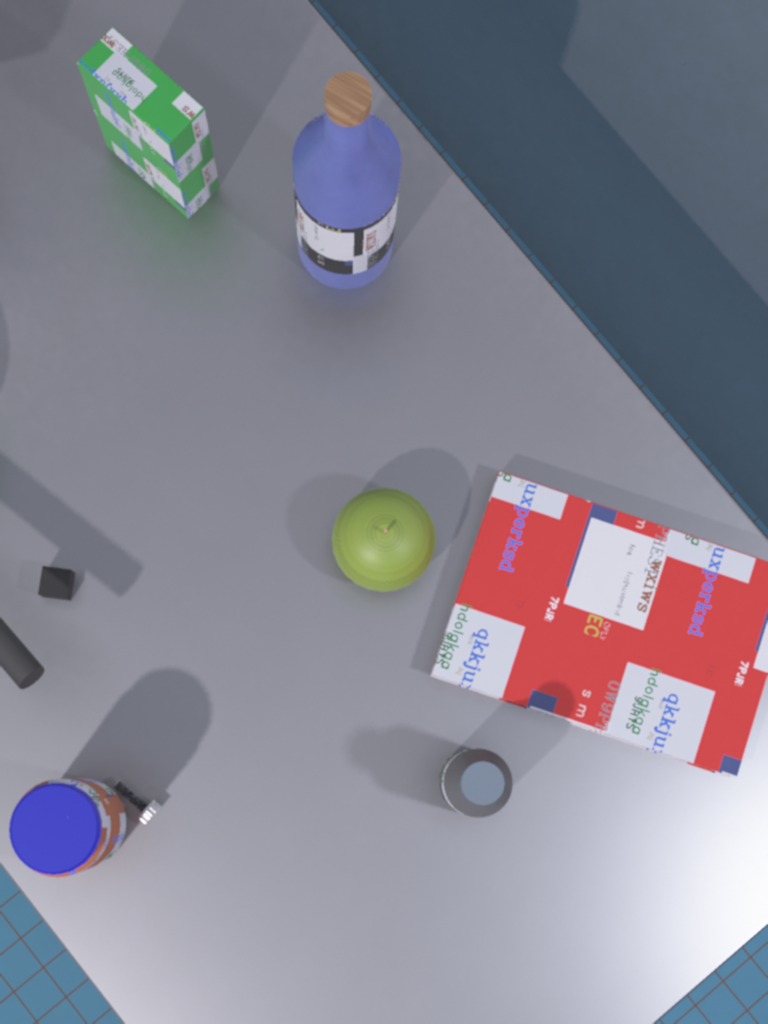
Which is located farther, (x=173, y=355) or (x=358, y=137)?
(x=173, y=355)

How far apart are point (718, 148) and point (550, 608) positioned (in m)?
0.43

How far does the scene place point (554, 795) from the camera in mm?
1294

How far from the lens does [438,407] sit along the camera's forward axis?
1.34 metres

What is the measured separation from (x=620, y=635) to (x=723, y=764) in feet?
0.41

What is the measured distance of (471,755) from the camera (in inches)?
47.57

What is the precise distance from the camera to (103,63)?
1201 mm

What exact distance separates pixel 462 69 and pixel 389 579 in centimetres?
76.3

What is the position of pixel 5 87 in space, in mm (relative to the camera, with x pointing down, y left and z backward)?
(-344, 306, -1368)

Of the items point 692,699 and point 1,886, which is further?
point 1,886

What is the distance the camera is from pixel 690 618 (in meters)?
1.29

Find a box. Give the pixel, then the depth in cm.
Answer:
(150, 122), 119.5 cm

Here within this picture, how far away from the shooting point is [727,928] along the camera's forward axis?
1.28m

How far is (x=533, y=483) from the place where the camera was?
4.283ft

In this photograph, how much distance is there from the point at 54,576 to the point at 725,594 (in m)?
0.51

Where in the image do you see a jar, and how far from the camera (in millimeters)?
(67, 826), 1150 millimeters

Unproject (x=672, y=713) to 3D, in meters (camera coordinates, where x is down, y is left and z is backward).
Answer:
(0.153, -0.219, -1.281)

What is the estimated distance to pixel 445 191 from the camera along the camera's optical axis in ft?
4.48

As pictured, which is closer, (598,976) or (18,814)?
(18,814)
